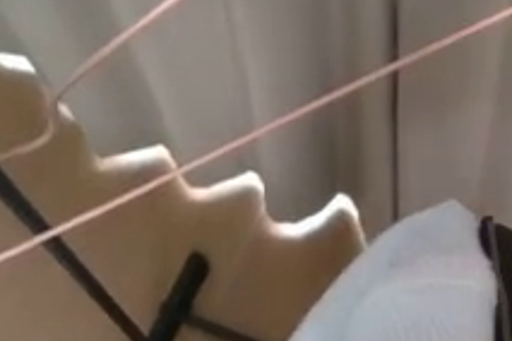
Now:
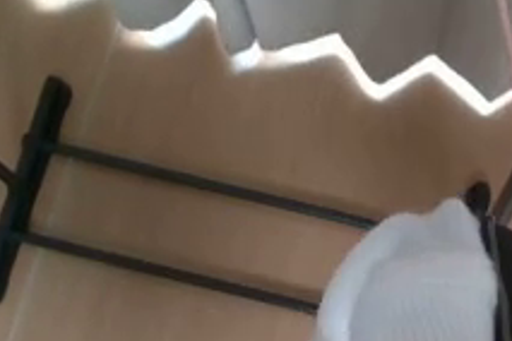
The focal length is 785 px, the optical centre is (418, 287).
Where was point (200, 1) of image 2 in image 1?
[342, 197]
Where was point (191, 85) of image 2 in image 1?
[322, 274]
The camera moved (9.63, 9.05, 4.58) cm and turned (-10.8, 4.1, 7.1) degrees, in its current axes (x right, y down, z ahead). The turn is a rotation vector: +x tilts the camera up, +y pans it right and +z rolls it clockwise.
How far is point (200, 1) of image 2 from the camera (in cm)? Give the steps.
Same point in image 1: (342, 197)
Lens distortion: small
Without the rotation = (342, 197) rotated by (10.8, -4.1, -7.1) degrees = (260, 55)
Parallax in x = 260 - 200 = 60 px
Pixels from centre = 260 - 418 = -158 px
Depth = (focal length · move right - pixels from centre · move ahead) / parallax = (785 · 9.63 - (-158) · 4.58) / 60 = (7559.55 - (-723.64)) / 60 = 8283.19 / 60 = 138.1 cm
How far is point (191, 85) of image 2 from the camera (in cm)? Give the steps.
Same point in image 1: (322, 274)
Lens distortion: small
Without the rotation = (322, 274) rotated by (10.8, -4.1, -7.1) degrees = (252, 139)
Parallax in x = 252 - 191 = 61 px
Pixels from centre = 252 - 418 = -166 px
Depth = (focal length · move right - pixels from centre · move ahead) / parallax = (785 · 9.63 - (-166) · 4.58) / 61 = (7559.55 - (-760.28)) / 61 = 8319.83 / 61 = 136.4 cm
